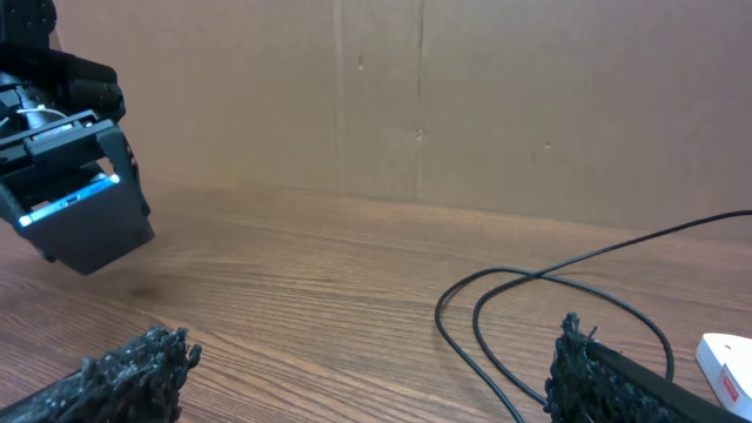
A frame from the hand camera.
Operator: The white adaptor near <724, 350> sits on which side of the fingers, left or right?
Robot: right
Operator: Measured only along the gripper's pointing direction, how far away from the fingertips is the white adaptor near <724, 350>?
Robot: around 0.161 meters
